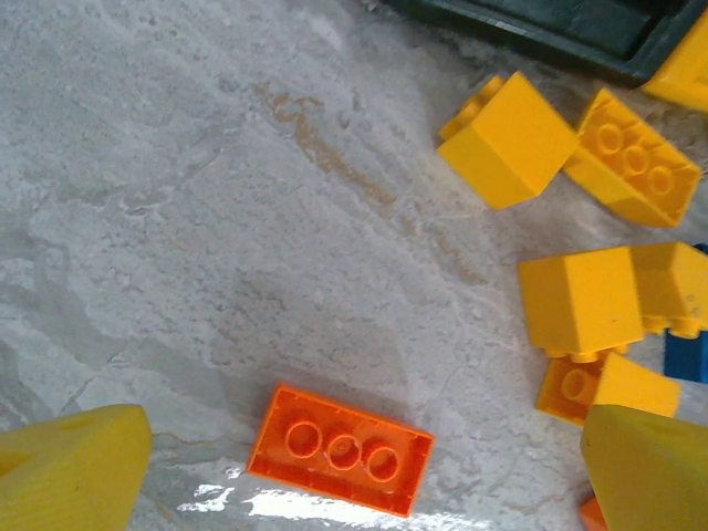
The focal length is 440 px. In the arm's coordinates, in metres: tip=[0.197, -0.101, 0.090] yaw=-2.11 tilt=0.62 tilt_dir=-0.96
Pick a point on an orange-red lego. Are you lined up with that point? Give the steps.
Orange-red lego: pixel (321, 445)
Spot straight below the gripper: (309, 378)
Gap right in the picture ≈ 0.004 m
Gap up in the picture ≈ -0.024 m
Picture right, in the arm's axes = (cos(yaw), sin(yaw)) = (cos(-2.11), sin(-2.11)) = (-0.513, -0.858)
Picture up, in the arm's axes = (-sin(yaw), cos(yaw)) = (0.858, -0.513)
Move = gap right × picture right + gap up × picture up = 0.004 × (-0.513, -0.858) + (-0.024) × (0.858, -0.513) = (-0.023, 0.009) m
Target = tip + move = (0.197, -0.101) + (-0.023, 0.009) = (0.174, -0.092) m
Length of the move = √((-0.023)² + 0.009²) = 0.025 m
Lined up (within 0.02 m)? 0.025 ≥ 0.02, so no
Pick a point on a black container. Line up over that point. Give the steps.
Black container: pixel (617, 41)
Spot straight below the gripper: (309, 378)
Gap right in the picture ≈ 0.117 m
Gap up in the picture ≈ 0.133 m
Picture right, in the arm's axes = (cos(yaw), sin(yaw)) = (cos(-2.11), sin(-2.11)) = (-0.513, -0.858)
Picture up, in the arm's axes = (-sin(yaw), cos(yaw)) = (0.858, -0.513)
Move = gap right × picture right + gap up × picture up = 0.117 × (-0.513, -0.858) + 0.133 × (0.858, -0.513) = (0.054, -0.169) m
Target = tip + move = (0.197, -0.101) + (0.054, -0.169) = (0.251, -0.270) m
Length of the move = √(0.054² + (-0.169)²) = 0.177 m
Lined up to begin with (within 0.02 m)? 0.177 ≥ 0.02, so no
